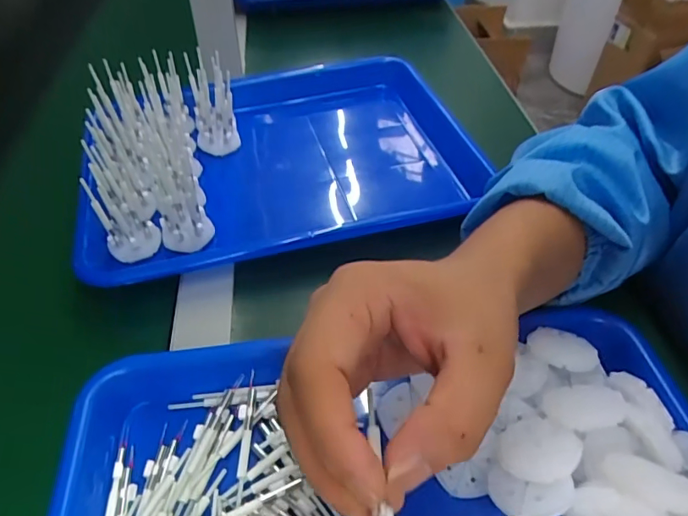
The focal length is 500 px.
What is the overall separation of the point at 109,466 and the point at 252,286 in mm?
147

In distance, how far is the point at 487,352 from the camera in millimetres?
189

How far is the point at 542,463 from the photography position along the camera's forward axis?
242 mm

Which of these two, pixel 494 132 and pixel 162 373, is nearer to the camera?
pixel 162 373

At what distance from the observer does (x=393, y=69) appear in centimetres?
54.5

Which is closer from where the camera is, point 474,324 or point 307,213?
point 474,324

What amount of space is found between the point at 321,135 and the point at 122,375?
11.81 inches

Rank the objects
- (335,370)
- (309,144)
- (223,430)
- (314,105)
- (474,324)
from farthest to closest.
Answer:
(314,105)
(309,144)
(223,430)
(474,324)
(335,370)

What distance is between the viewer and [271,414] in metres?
0.286

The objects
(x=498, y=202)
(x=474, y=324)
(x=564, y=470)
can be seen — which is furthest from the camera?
(x=498, y=202)

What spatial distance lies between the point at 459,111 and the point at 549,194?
29.73 inches

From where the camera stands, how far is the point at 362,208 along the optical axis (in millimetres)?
414

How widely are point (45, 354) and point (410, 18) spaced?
2.520 ft

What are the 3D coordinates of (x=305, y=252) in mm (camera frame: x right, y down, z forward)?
(-30, -4, 380)

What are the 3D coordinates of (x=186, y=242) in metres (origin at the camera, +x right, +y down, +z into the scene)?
(-0.120, -0.012, 0.375)

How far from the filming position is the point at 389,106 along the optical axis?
543mm

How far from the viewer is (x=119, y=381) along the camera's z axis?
0.925 feet

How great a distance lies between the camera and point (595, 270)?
12.08 inches

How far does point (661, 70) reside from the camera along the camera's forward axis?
34.0 centimetres

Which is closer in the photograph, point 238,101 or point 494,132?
point 238,101

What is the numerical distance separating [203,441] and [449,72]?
32.11 inches

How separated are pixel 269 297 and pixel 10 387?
60.5 cm

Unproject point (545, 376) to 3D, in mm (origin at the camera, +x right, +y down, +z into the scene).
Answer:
(114, 67, 285)
